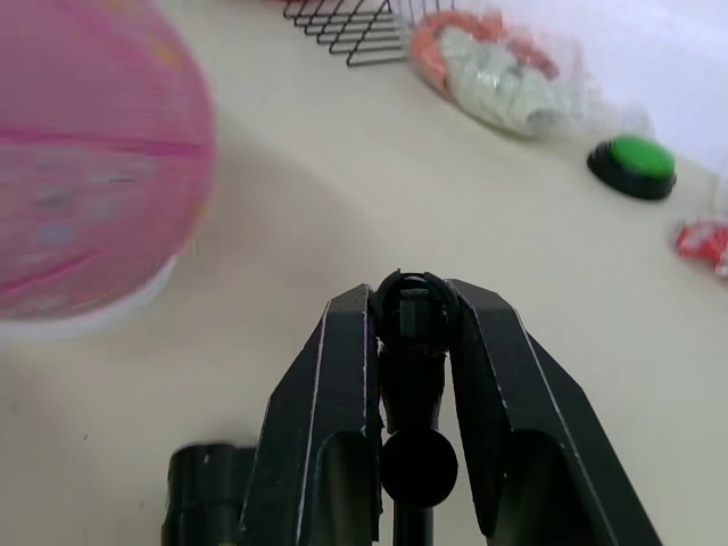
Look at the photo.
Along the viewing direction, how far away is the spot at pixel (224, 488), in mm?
173 mm.
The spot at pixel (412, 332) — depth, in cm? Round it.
9 cm.
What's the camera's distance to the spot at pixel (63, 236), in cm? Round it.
17 cm.
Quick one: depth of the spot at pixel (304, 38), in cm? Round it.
55 cm.
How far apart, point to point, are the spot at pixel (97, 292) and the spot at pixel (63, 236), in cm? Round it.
4 cm.
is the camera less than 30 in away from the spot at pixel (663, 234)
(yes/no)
Yes.
